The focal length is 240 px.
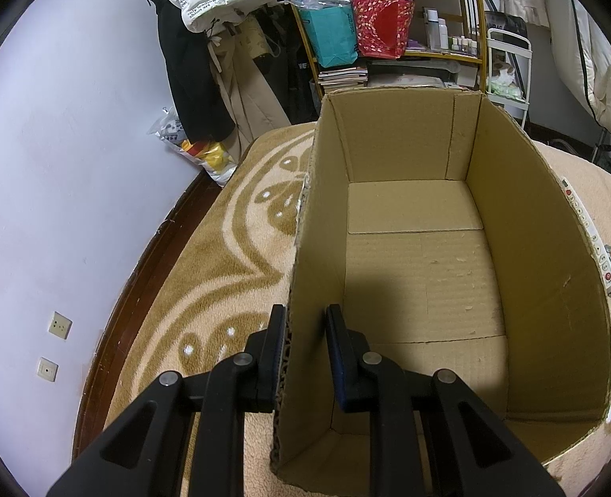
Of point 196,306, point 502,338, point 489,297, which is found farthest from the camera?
point 196,306

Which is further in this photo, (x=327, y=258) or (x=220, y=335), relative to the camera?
(x=220, y=335)

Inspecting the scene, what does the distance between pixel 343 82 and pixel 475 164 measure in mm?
812

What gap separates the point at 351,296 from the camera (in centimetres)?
19.1

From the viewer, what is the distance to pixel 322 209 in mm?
135

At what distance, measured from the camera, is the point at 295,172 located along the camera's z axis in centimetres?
33.6

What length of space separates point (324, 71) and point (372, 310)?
921 millimetres

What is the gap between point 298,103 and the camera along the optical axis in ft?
3.058

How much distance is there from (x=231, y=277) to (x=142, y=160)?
89.1 cm

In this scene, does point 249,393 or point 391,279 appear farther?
point 391,279

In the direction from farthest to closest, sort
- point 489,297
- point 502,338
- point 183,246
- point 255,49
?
point 183,246
point 255,49
point 489,297
point 502,338

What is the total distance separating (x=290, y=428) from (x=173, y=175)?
1146mm

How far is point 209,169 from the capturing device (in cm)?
98.6

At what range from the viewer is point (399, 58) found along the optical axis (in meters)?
0.667

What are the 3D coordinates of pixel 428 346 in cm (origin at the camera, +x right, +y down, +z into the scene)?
(9.1, 7.2, 15.4)

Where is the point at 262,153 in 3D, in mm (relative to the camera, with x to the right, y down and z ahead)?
(-76, -168, 408)

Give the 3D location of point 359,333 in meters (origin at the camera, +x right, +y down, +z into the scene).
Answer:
(0.022, 0.034, 0.093)

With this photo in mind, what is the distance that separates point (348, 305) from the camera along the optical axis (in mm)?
188

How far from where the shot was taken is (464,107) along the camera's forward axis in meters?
0.152

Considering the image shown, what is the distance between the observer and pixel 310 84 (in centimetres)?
84.6

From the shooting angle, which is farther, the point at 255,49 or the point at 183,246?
the point at 183,246

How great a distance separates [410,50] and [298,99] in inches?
20.55

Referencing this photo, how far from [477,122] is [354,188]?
148mm
